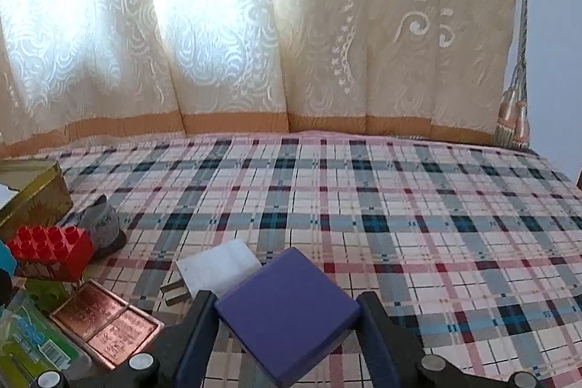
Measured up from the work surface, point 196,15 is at 6.5 inches.
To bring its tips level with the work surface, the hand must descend 2.2 inches.
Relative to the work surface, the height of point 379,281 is 0.0 inches.
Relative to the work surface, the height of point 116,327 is 0.7 inches.
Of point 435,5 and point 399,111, point 435,5 is higher.
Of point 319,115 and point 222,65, point 319,115 is lower.
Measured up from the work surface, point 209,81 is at 3.0 inches.
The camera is 6.3 inches above the work surface.
